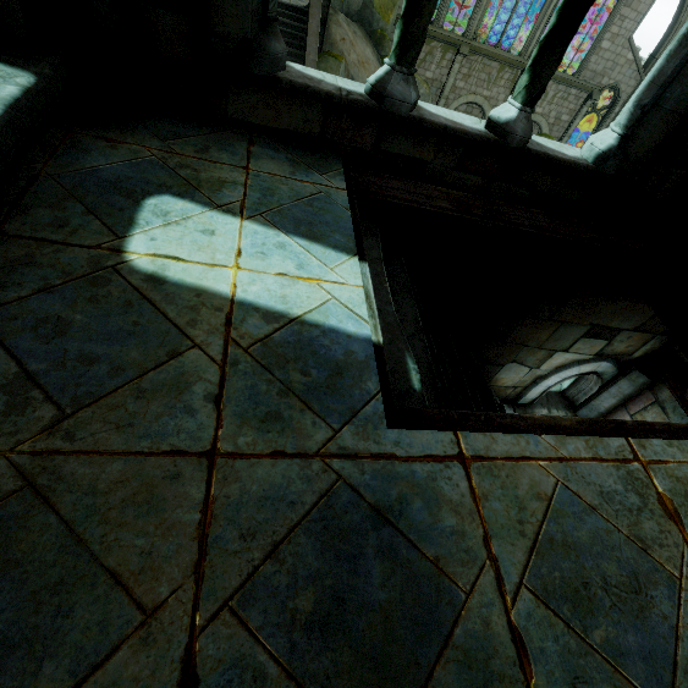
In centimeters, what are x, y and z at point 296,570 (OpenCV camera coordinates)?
(-14, 67, 113)

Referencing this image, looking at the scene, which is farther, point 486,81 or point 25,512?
point 486,81

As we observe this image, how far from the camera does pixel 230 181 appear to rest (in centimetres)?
235

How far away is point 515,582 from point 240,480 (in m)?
0.98

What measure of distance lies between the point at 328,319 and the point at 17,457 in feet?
3.90

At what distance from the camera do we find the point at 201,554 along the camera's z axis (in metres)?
1.10

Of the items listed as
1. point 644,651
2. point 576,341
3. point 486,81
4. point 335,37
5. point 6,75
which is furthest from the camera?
point 486,81

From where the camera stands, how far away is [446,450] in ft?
5.02

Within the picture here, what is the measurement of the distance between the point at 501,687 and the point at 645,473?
1200 mm

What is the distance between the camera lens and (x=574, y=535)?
142 centimetres

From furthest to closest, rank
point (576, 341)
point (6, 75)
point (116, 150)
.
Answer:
point (576, 341), point (116, 150), point (6, 75)

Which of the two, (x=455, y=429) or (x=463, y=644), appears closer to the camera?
(x=463, y=644)

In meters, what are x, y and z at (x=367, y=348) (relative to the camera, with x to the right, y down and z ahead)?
(0.11, 0.03, 1.77)

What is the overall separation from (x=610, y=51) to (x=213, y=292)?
36601mm

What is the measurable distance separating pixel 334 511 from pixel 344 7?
25622 mm

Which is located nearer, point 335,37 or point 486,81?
point 335,37

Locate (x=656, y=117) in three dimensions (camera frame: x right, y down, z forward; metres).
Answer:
(2.37, -1.70, 2.96)

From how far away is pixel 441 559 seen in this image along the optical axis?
125 cm

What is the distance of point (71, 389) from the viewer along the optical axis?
1.32m

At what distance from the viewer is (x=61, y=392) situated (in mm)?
1305

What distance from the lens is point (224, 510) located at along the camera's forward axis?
3.90 ft

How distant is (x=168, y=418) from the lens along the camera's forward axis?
1.34 meters

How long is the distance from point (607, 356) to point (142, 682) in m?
6.06
